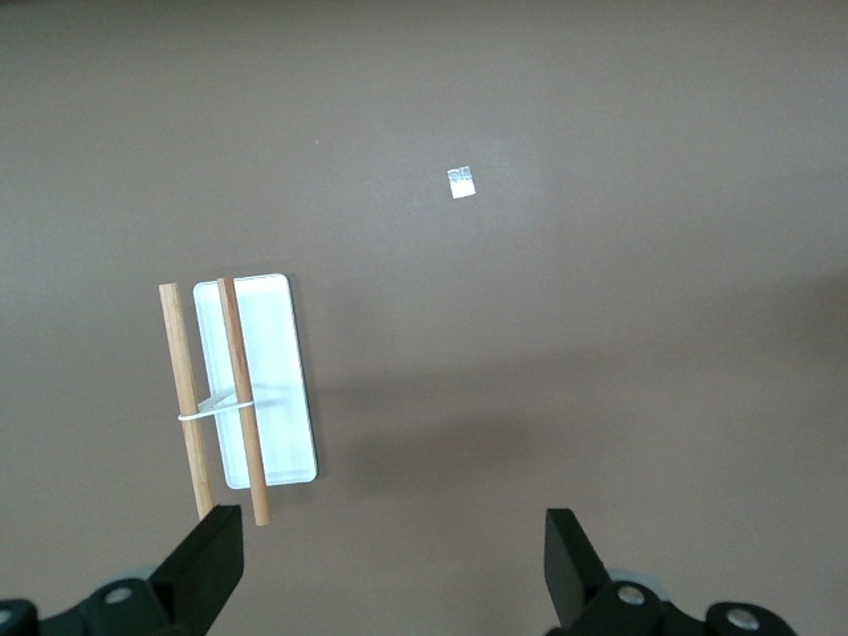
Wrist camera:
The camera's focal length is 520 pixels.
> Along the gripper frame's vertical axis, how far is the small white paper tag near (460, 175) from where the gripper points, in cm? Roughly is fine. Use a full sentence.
The up/down offset of the small white paper tag near (460, 175) from the tool axis, in gripper coordinates, is 19 centimeters up.
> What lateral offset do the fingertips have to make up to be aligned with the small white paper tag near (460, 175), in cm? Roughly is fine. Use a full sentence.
To be in line with the small white paper tag near (460, 175), the fingertips should slide 4 centimeters right.
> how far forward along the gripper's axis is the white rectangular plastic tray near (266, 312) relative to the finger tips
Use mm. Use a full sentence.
To be level with the white rectangular plastic tray near (266, 312), the gripper must still advance 407 millimeters.
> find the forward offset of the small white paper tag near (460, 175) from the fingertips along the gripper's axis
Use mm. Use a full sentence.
Depth-wise, along the approach, the small white paper tag near (460, 175) lies in front of the fingers by 402 millimeters.
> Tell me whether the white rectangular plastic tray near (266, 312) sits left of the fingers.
Yes
